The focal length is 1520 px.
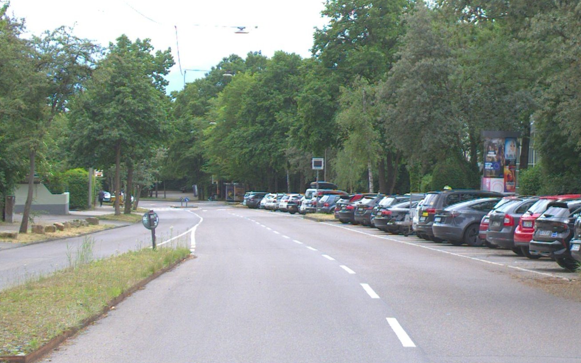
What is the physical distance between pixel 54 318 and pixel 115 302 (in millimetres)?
2296

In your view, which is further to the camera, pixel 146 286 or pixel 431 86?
pixel 431 86

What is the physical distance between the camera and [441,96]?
6550cm

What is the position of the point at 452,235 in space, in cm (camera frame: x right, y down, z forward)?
(473, 156, 4415)

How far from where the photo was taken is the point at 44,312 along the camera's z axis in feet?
53.9

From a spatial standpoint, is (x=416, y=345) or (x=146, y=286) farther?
(x=146, y=286)

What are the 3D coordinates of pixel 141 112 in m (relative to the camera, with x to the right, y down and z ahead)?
(-7.81, -3.60, 79.55)

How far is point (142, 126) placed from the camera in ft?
261

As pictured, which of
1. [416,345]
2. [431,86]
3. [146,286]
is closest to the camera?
[416,345]

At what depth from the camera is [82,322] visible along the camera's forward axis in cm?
1562

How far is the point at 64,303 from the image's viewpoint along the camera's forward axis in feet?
58.7

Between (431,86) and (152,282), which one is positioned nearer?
(152,282)

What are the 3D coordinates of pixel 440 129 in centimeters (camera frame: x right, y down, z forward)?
(658, -224, 6622)

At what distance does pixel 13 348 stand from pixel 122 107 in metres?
66.4

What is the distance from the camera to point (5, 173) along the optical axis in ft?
200

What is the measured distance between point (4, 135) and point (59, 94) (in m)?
9.17

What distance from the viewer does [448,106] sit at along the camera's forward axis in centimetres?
6646

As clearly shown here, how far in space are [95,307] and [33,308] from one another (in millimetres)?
716

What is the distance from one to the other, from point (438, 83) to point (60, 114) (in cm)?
2243

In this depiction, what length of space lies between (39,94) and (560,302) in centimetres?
2980

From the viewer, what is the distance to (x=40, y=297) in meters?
18.8

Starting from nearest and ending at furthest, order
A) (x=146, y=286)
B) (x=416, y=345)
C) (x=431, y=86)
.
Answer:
(x=416, y=345) < (x=146, y=286) < (x=431, y=86)

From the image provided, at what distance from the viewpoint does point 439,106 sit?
65730 mm
